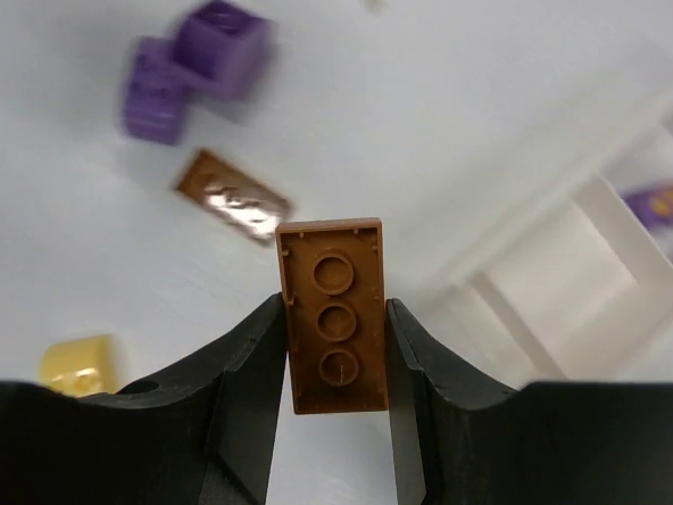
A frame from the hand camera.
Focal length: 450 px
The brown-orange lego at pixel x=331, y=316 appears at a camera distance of 14.2 centimetres.
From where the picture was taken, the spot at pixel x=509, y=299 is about 27.5 centimetres away.
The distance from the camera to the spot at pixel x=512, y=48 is 28.5 centimetres.
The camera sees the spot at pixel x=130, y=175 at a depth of 27.4 centimetres.
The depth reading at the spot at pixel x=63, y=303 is 27.0 centimetres.
